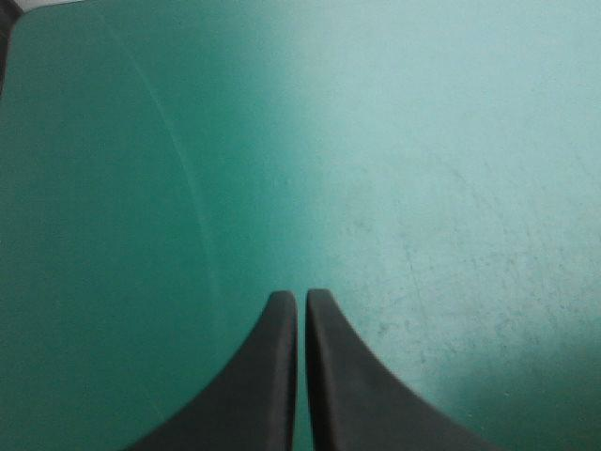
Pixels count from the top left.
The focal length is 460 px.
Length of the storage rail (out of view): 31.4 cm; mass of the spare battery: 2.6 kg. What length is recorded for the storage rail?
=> 31.4 cm
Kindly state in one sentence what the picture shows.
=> The picture shows two dark gripper fingers in front of a largely bare teal-green surface with a pale sheen on the right.
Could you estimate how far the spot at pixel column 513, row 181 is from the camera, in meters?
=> 0.371 meters
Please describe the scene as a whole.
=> A smooth teal-green surface fills most of the view, with a pale glare across its right side and a faint curved line on its left. Two dark, blurred gripper fingers extend upward from the bottom edge. No separate object is plainly visible on the surface.
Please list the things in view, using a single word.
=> Surface, gripper
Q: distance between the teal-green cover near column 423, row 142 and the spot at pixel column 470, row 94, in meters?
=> 0.063 meters
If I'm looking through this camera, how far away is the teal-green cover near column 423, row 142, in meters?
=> 0.392 meters
